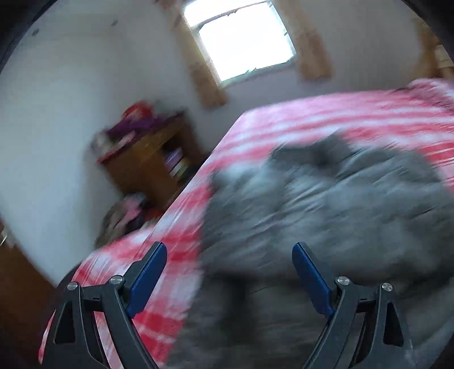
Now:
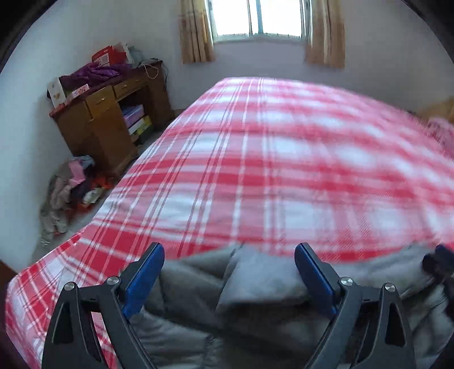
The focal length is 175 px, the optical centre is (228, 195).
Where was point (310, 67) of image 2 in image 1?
[304, 85]
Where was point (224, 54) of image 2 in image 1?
[232, 95]
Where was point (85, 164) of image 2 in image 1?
[138, 200]
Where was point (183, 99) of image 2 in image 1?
[208, 142]
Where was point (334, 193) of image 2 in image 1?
hidden
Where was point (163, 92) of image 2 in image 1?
[191, 137]
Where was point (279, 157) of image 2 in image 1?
[283, 139]
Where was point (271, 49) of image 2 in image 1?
[269, 80]
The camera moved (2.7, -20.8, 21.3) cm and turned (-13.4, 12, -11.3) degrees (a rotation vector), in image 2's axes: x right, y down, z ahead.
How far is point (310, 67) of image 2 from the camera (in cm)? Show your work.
In image 1: (304, 85)
Lens distortion: too large to triangulate
Depth by eye ~ 122.1 cm
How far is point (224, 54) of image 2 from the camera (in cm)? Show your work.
In image 1: (232, 95)
Lens distortion: too large to triangulate
Depth by eye ~ 130.8 cm
